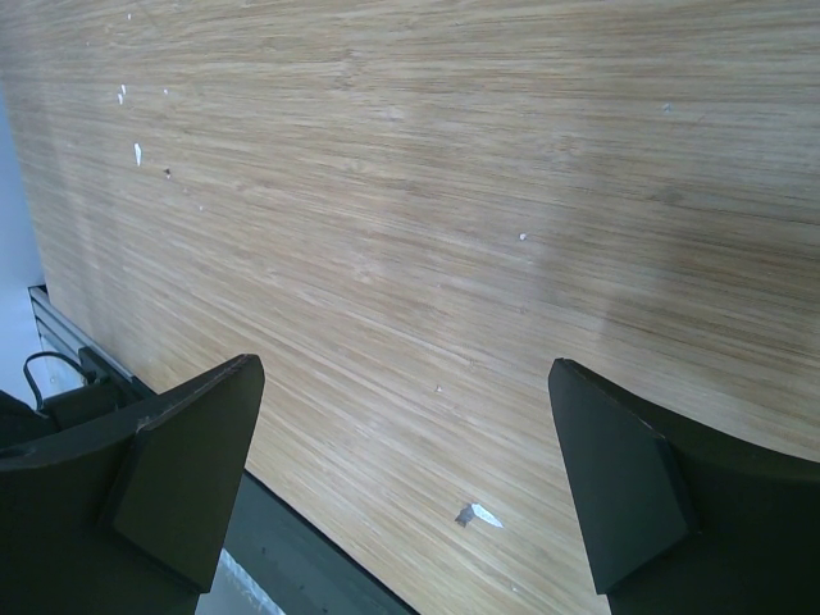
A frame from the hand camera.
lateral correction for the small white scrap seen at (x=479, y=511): Right.
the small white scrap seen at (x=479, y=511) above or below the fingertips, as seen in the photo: Below.
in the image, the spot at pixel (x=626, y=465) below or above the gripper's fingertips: Below.
